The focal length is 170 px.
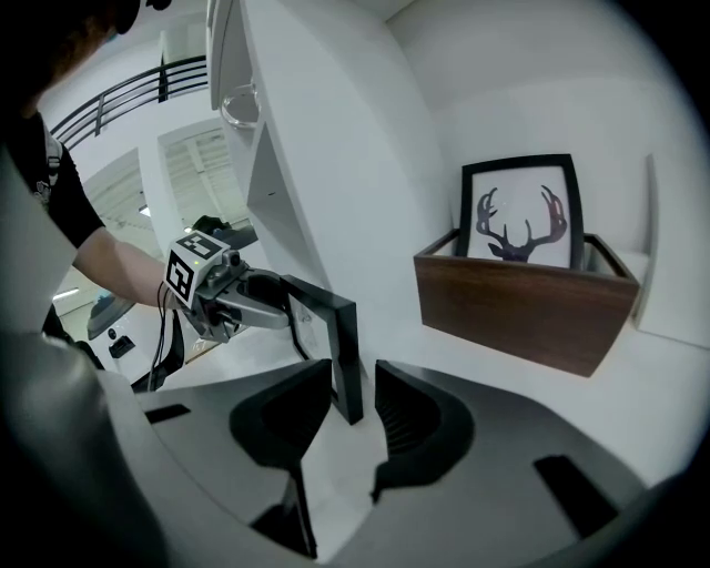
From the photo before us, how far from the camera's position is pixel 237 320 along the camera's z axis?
190 millimetres

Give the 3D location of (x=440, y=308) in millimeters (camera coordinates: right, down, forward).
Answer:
(96, 32, 176)

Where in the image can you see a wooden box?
[526, 302]

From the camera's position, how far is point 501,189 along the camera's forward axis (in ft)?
0.519

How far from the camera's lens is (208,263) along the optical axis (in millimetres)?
174

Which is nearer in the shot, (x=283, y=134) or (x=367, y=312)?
(x=283, y=134)

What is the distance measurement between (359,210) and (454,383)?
0.422 feet

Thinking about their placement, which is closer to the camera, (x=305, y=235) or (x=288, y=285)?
(x=305, y=235)

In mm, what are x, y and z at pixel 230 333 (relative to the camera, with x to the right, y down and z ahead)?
(-194, 82, 217)

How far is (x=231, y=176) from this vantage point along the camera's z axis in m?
2.360

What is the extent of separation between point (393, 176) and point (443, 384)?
166 millimetres

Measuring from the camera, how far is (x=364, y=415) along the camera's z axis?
0.425 ft

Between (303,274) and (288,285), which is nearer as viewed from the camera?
(288,285)

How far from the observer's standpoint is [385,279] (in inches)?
6.18

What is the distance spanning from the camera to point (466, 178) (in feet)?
0.635

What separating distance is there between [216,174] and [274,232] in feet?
10.819

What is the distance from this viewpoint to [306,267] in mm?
385

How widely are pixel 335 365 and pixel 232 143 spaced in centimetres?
43.5
